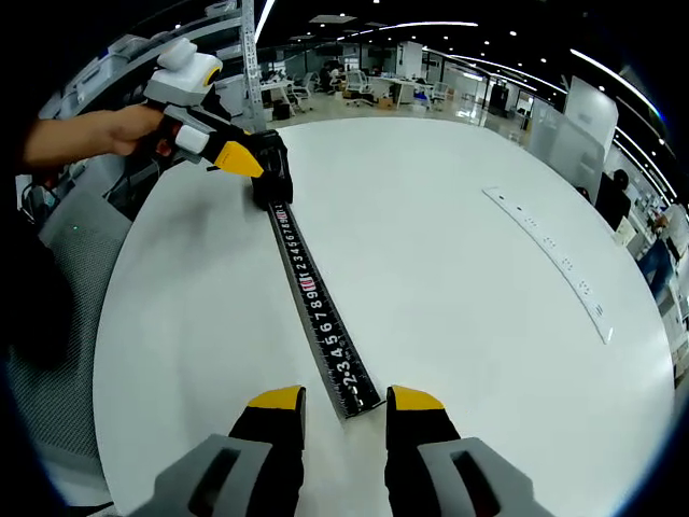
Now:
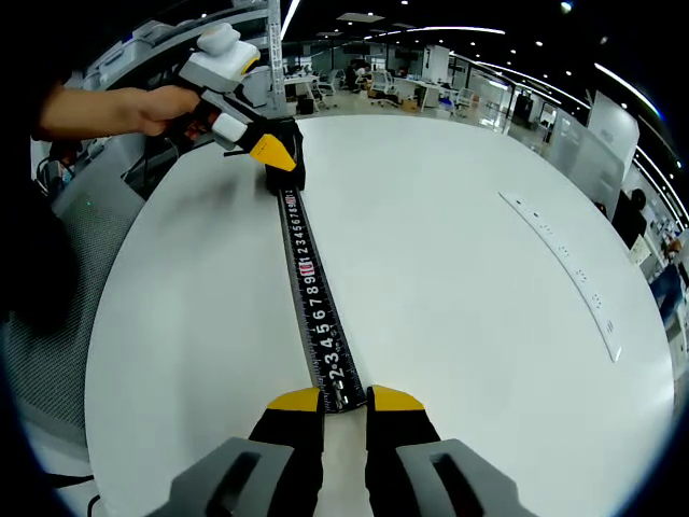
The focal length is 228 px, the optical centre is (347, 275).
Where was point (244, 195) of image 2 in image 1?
[233, 210]
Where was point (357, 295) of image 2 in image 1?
[357, 304]
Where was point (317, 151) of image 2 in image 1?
[301, 161]
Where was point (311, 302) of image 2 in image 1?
[317, 315]
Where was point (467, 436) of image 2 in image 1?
[473, 425]
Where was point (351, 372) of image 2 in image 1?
[363, 377]
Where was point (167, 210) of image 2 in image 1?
[156, 230]
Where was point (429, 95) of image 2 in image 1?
[404, 91]
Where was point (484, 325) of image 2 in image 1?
[479, 321]
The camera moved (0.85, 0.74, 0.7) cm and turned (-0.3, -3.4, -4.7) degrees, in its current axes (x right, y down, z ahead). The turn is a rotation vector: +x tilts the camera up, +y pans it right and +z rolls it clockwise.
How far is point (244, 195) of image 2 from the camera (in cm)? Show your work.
Match in image 1: (233, 210)
Lens distortion: too large to triangulate
Depth ≈ 26.2 cm
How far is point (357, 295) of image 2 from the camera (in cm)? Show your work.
Match in image 1: (357, 304)
Lens distortion: small
With the camera's turn undone = (357, 304) rotated by (0.3, 3.4, 4.7) degrees = (368, 304)
Shift in x = 368 - 357 = 11 px
Pixels from centre = 368 - 347 = 21 px
Depth = (focal length × move right - pixels from centre × move ahead) / shift = (228 × 0.85 - 21 × 0.7) / 11 = (193.8 - 14.7) / 11 = 179.1 / 11 = 16.3 cm
